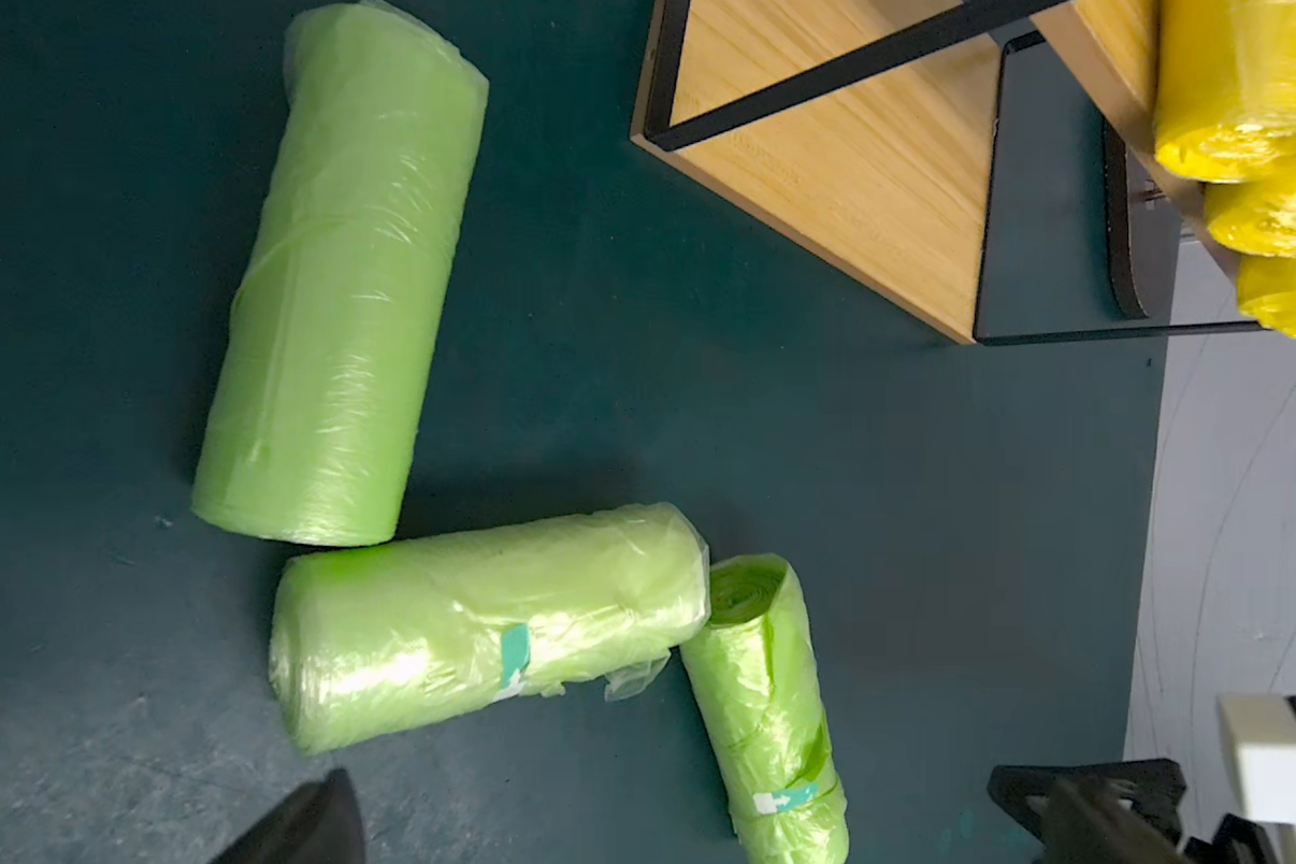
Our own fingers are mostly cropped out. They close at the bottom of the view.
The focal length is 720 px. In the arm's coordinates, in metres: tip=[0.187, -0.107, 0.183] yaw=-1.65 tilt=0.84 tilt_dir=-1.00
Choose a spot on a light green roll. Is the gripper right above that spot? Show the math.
Light green roll: at (417, 631)
Going straight down, the gripper lands at: (371, 619)
Gap right in the picture ~ 0.011 m
Gap up in the picture ~ -0.005 m
Picture right, in the arm's axes = (cos(yaw), sin(yaw)) = (cos(-1.65), sin(-1.65)) = (-0.079, -0.997)
Picture up, in the arm's axes = (-sin(yaw), cos(yaw)) = (0.997, -0.079)
Move = gap right * picture right + gap up * picture up = 0.011 * (-0.079, -0.997) + (-0.005) * (0.997, -0.079) = (-0.006, -0.011) m
Goal = tip + move = (0.187, -0.107) + (-0.006, -0.011) = (0.181, -0.118) m
Length of the move = sqrt((-0.006)**2 + (-0.011)**2) = 0.013 m
Lined up (within 0.02 m)? 0.013 < 0.02, so yes
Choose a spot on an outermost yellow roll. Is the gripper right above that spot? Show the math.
Outermost yellow roll: at (1263, 3)
Going straight down, the gripper lands at: (371, 619)
Gap right in the picture ~ 0.176 m
Gap up in the picture ~ 0.154 m
Picture right, in the arm's axes = (cos(yaw), sin(yaw)) = (cos(-1.65), sin(-1.65)) = (-0.079, -0.997)
Picture up, in the arm's axes = (-sin(yaw), cos(yaw)) = (0.997, -0.079)
Move = gap right * picture right + gap up * picture up = 0.176 * (-0.079, -0.997) + 0.154 * (0.997, -0.079) = (0.140, -0.188) m
Goal = tip + move = (0.187, -0.107) + (0.140, -0.188) = (0.327, -0.295) m
Length of the move = sqrt(0.140**2 + (-0.188)**2) = 0.234 m
Lined up (within 0.02 m)? 0.234 >= 0.02, so no
